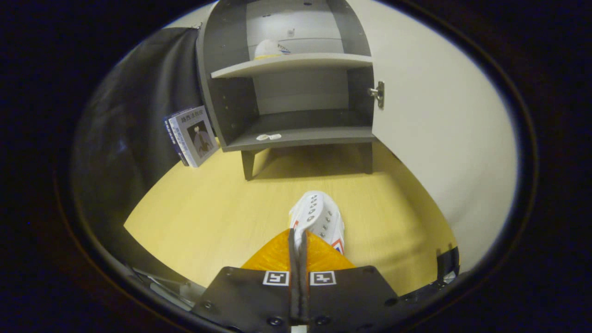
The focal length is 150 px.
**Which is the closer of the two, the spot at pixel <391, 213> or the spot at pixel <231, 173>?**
spot at pixel <391, 213>

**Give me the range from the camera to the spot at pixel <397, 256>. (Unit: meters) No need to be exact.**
0.18

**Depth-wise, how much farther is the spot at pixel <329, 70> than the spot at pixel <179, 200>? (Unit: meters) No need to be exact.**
0.05

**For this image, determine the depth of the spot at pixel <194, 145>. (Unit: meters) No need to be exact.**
0.48

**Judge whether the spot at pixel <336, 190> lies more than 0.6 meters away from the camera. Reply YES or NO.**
NO

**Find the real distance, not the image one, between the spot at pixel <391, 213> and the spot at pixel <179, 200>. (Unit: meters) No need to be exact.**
0.57

